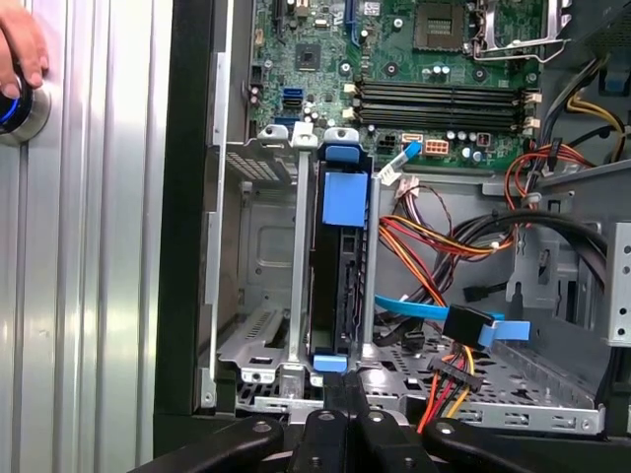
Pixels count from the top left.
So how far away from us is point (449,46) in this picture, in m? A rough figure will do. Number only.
0.33

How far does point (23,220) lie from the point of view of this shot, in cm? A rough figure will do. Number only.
36

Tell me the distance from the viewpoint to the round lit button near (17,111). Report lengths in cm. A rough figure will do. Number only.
33

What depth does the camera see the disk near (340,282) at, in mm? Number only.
199

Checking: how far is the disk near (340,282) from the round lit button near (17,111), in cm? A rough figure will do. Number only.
33

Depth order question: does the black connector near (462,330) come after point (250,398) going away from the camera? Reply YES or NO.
NO

